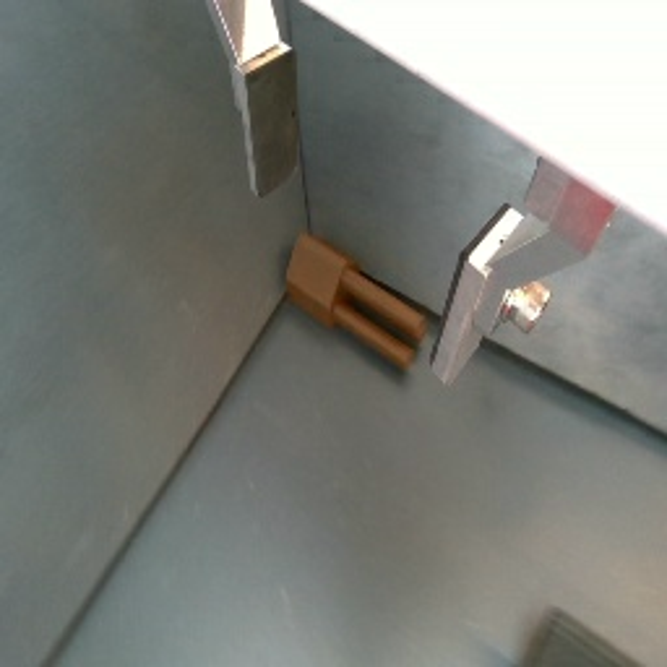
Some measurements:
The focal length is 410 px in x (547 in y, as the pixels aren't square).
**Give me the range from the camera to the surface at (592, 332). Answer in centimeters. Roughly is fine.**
Somewhere near 26 centimetres.

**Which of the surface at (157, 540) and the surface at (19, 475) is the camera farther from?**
The surface at (157, 540), I'd say.

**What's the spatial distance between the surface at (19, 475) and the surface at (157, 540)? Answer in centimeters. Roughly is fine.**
Best guess: 8 centimetres.

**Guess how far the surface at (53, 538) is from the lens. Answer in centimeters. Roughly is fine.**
Close to 21 centimetres.

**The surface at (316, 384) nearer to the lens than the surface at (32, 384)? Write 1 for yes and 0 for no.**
0

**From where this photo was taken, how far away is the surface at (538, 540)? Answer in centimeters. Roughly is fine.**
Roughly 23 centimetres from the viewpoint.

